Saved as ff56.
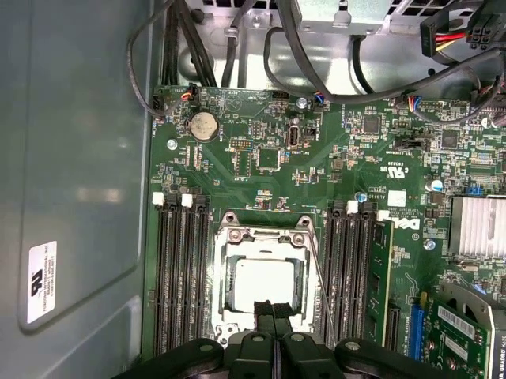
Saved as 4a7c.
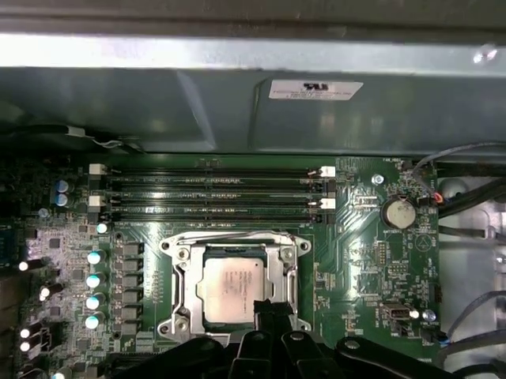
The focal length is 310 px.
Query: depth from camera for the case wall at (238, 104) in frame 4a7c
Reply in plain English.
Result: Somewhere near 12.2 cm.
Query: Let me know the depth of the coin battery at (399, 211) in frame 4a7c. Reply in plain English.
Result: It's about 21.3 cm away.
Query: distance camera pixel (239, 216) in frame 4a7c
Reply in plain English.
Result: 21.2 cm from the camera.
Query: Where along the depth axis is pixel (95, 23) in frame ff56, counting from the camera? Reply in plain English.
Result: Its depth is about 15.7 cm.
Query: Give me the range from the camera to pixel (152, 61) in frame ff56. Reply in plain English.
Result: The depth is 22.9 cm.
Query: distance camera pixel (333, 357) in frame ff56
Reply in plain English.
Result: Looks like 10.4 cm.
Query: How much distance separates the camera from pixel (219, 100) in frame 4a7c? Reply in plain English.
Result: About 11.7 cm from the camera.
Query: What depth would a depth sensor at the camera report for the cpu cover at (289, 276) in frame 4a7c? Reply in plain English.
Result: I'd say 20.7 cm.
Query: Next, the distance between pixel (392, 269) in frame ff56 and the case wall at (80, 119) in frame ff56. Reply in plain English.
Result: Looks like 22.4 cm.
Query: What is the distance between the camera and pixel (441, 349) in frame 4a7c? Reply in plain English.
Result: Pixel (441, 349) in frame 4a7c sits about 20.0 cm away.
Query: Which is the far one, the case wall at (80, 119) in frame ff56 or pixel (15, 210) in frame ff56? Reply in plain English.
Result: The case wall at (80, 119) in frame ff56 is further.
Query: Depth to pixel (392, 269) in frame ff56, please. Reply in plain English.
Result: Maybe 23.2 cm.
